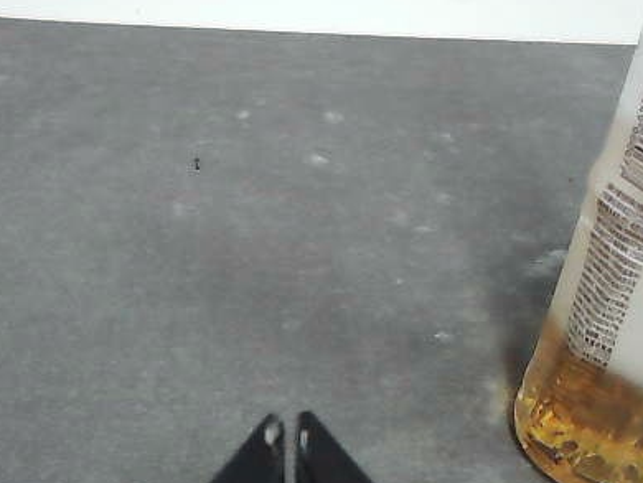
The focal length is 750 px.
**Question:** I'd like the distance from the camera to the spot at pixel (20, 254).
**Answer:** The depth is 14.1 inches.

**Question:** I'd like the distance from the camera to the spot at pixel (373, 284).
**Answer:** The depth is 14.4 inches.

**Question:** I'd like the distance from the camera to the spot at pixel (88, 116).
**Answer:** The depth is 19.8 inches.

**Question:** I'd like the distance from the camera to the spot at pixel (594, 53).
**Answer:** The depth is 28.0 inches.

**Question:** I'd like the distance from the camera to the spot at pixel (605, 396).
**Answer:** The depth is 9.4 inches.

